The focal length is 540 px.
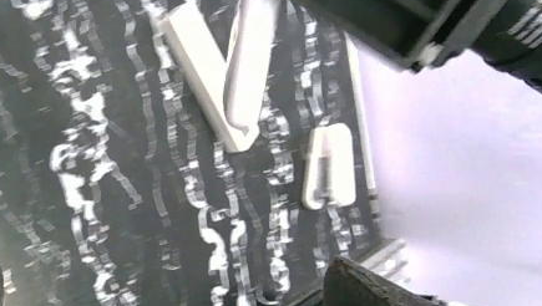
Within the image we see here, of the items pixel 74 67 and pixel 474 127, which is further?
pixel 474 127

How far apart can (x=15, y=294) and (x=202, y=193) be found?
213mm

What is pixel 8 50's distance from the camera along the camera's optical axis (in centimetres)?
35.0

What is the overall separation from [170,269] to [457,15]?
0.31m

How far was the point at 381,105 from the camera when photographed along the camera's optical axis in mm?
891

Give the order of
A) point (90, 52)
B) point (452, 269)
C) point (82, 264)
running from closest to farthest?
point (82, 264), point (90, 52), point (452, 269)

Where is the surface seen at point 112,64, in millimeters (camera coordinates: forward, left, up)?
(430, 129, 73)

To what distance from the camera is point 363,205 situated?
81.3cm

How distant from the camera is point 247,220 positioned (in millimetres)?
565

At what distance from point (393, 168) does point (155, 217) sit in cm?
52.8

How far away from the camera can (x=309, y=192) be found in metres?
0.67

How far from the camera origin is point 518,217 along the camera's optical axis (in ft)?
2.65

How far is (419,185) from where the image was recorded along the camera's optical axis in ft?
2.88

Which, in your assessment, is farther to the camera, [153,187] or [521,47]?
[153,187]

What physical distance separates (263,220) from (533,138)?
40.9 cm

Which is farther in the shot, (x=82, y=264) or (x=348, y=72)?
(x=348, y=72)

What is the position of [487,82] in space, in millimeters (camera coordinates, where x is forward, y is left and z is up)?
(805, -288, 93)

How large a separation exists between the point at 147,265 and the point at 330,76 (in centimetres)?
41.9

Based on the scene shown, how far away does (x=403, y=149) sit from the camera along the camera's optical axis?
882 millimetres

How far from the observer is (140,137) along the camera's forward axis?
0.45 m

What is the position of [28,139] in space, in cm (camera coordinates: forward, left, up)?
(35.5, 16.9, 1.0)

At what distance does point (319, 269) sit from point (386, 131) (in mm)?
295

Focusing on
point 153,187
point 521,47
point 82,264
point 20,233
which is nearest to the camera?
point 521,47
